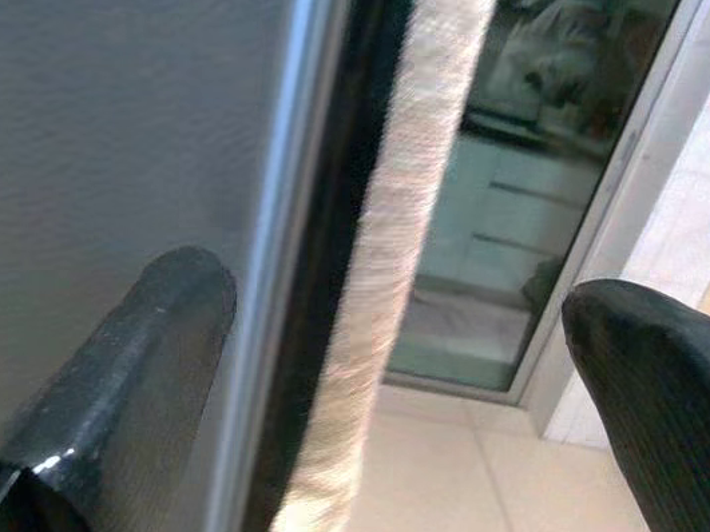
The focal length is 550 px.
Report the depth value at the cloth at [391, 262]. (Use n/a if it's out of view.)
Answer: about 132 millimetres
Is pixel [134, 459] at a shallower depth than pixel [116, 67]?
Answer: yes
